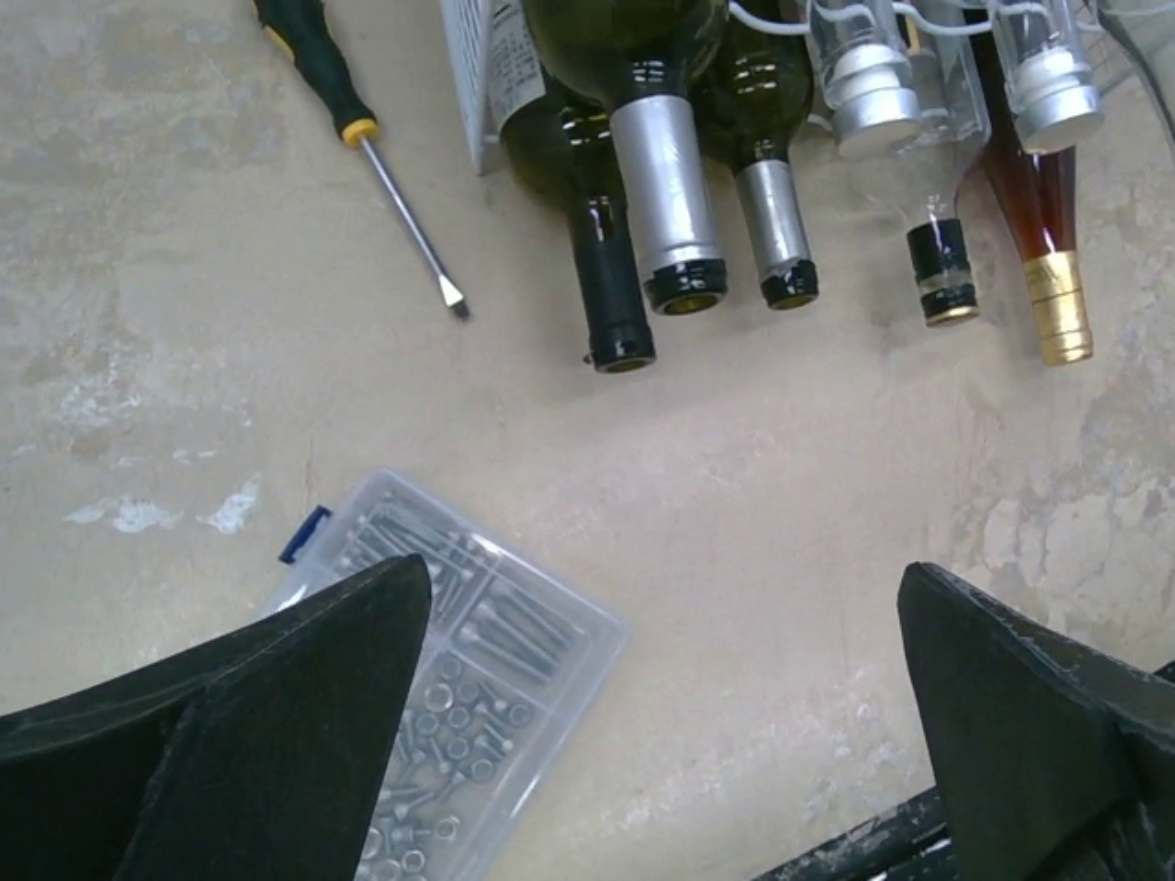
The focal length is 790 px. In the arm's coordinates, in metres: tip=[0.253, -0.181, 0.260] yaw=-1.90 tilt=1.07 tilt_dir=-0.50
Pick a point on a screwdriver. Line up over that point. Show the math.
Screwdriver: pixel (311, 41)
Spot straight below the gripper: (539, 592)
Gap right in the picture ≈ -0.119 m
Gap up in the picture ≈ 0.251 m
Picture right, in the arm's axes = (cos(yaw), sin(yaw)) = (cos(-1.90), sin(-1.90)) = (-0.323, -0.946)
Picture up, in the arm's axes = (-sin(yaw), cos(yaw)) = (0.946, -0.323)
Move = gap right × picture right + gap up × picture up = -0.119 × (-0.323, -0.946) + 0.251 × (0.946, -0.323) = (0.276, 0.032) m
Target = tip + move = (0.253, -0.181) + (0.276, 0.032) = (0.529, -0.149) m
Distance to move = √(0.276² + 0.032²) = 0.278 m
Lined up before the move (within 0.02 m)? 0.278 ≥ 0.02, so no
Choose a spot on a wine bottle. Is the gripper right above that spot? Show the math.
Wine bottle: pixel (1030, 178)
Spot straight below the gripper: (539, 592)
Gap right in the picture ≈ 0.265 m
Gap up in the picture ≈ 0.236 m
Picture right, in the arm's axes = (cos(yaw), sin(yaw)) = (cos(-1.90), sin(-1.90)) = (-0.323, -0.946)
Picture up, in the arm's axes = (-sin(yaw), cos(yaw)) = (0.946, -0.323)
Move = gap right × picture right + gap up × picture up = 0.265 × (-0.323, -0.946) + 0.236 × (0.946, -0.323) = (0.138, -0.327) m
Target = tip + move = (0.253, -0.181) + (0.138, -0.327) = (0.391, -0.508) m
Distance to move = √(0.138² + (-0.327)²) = 0.355 m
Lined up (within 0.02 m)? 0.355 ≥ 0.02, so no
